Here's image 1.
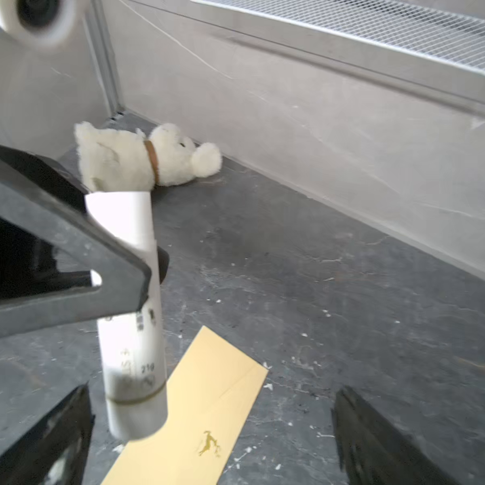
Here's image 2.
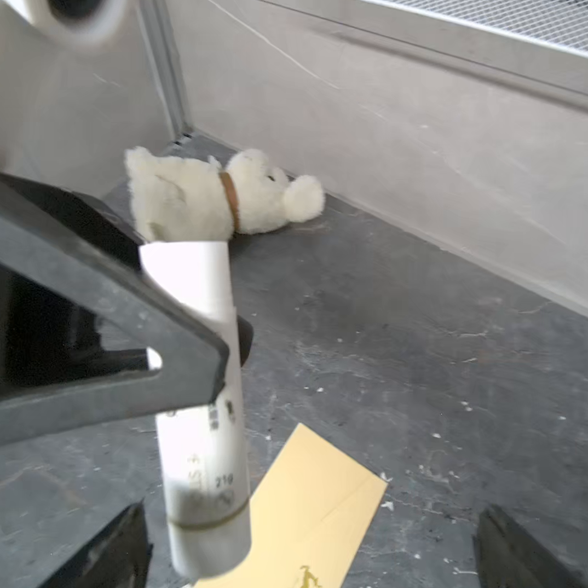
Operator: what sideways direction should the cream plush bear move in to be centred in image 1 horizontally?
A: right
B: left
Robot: A
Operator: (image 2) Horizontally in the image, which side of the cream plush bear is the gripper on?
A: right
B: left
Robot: A
